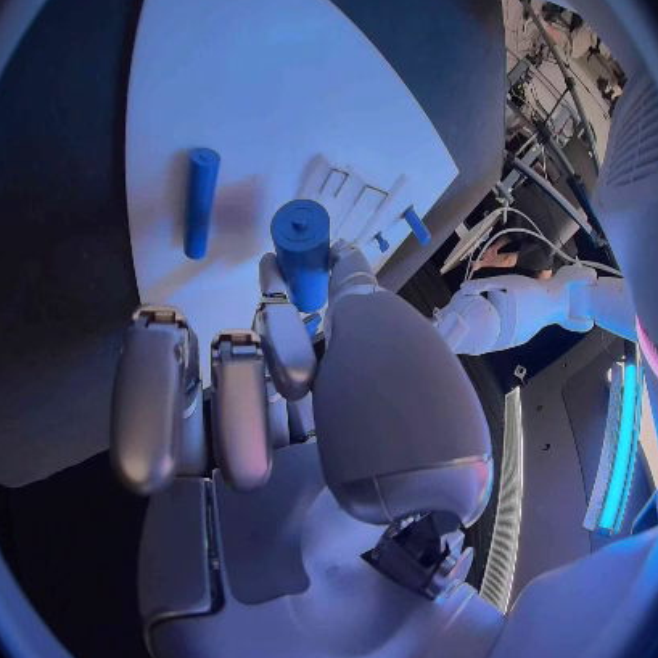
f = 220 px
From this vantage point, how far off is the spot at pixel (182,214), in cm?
9.6 cm.

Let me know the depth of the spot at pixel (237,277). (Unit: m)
0.171 m.

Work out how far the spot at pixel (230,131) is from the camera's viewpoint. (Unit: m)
0.080 m.

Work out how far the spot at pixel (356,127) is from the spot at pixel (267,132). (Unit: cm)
6.5 cm.

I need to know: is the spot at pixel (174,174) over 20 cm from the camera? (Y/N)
N.

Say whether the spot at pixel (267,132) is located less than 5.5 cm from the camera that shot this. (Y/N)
N.

